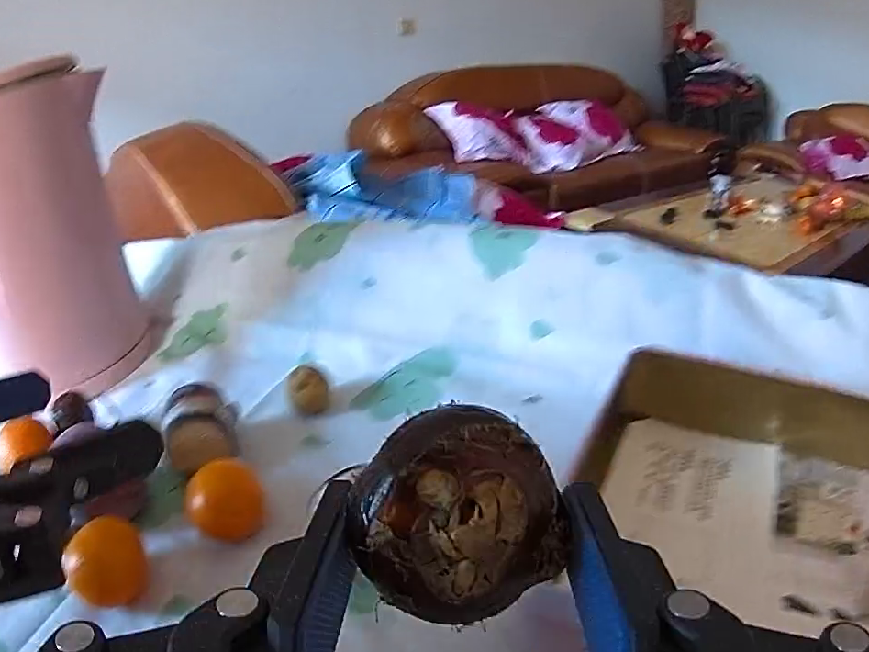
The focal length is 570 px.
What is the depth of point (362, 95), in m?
2.620
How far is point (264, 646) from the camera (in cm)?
7.0
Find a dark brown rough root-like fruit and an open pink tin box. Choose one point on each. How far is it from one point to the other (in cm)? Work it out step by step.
Dark brown rough root-like fruit: pixel (457, 514), depth ≈ 9.6 cm
Open pink tin box: pixel (801, 444), depth ≈ 24.7 cm
Gap in the image plane ≈ 17.7 cm
Depth gap = 24.7 - 9.6 = 15.1 cm
Distance = sqrt(gap in the image plane^2 + depth gap^2) = sqrt(17.7^2 + 15.1^2) = 23.3 cm
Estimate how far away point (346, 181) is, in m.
1.348
